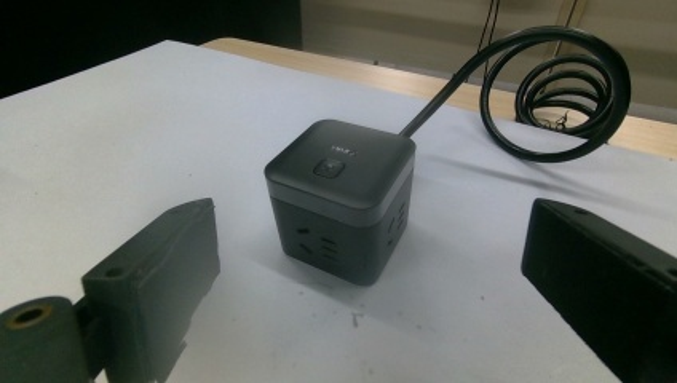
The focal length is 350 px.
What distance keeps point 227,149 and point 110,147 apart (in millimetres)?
105

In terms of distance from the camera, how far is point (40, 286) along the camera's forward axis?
0.188 m

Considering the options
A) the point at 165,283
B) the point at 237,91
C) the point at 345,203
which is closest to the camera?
the point at 165,283

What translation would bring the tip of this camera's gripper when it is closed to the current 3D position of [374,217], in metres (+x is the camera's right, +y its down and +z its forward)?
(0.007, 0.005, 0.035)

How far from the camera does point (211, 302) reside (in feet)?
0.574

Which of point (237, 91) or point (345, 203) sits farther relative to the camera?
point (237, 91)

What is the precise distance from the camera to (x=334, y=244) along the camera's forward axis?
0.542ft

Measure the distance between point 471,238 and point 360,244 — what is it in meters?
0.078

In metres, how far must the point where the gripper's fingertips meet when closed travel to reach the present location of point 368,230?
0.040

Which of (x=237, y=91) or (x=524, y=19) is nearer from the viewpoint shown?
(x=237, y=91)

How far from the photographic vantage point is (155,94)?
367 millimetres

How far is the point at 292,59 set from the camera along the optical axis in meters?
0.475

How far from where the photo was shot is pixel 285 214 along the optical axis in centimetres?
17.0

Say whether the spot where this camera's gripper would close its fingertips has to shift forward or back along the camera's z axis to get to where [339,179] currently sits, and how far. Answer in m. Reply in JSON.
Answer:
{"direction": "forward", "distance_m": 0.042}

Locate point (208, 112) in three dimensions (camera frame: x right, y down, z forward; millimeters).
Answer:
(-123, -75, 330)

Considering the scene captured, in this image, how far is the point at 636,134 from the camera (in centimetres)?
30.6

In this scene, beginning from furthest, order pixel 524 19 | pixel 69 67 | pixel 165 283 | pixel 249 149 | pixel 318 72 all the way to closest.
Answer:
pixel 524 19, pixel 69 67, pixel 318 72, pixel 249 149, pixel 165 283

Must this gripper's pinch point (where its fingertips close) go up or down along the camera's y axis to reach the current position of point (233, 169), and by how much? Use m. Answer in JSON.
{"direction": "up", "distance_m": 0.022}

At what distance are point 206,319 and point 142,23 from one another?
76.5 cm

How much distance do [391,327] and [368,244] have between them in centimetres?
4.1

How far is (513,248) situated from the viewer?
0.627 ft

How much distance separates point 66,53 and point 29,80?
77 millimetres

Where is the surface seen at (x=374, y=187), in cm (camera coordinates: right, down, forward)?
(1.6, -0.2, 14.9)

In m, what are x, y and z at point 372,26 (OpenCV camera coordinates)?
(0.141, -0.665, 1.395)

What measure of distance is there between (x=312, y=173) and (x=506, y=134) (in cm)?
19.3

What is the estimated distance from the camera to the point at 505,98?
36.4 cm

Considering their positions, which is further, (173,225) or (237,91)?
(237,91)
